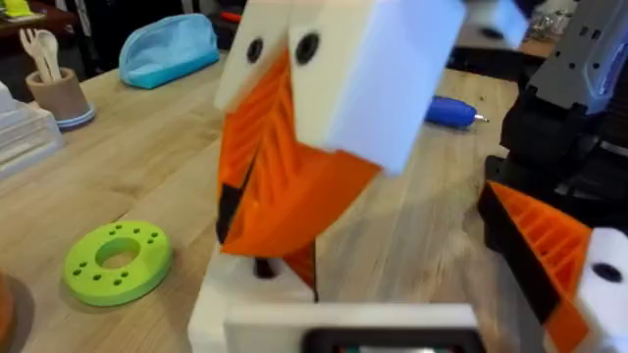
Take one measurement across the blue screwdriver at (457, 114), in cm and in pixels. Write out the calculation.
True size ≈ 4.2 cm
Edges: (455, 126), (460, 101)
Size in the image = √((460 - 455)² + (126 - 101)²) = 25 px
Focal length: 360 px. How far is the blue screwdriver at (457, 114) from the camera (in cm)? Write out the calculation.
Depth = focal length · true size / size in the image = 360 · 4.2 / 25 = 60.5 cm
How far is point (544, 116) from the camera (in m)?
0.368
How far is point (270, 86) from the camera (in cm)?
15.8
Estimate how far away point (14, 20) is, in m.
1.193
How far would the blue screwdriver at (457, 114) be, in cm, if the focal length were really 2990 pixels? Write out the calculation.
Depth = focal length · true size / size in the image = 2990 · 4.2 / 25 = 502.3 cm
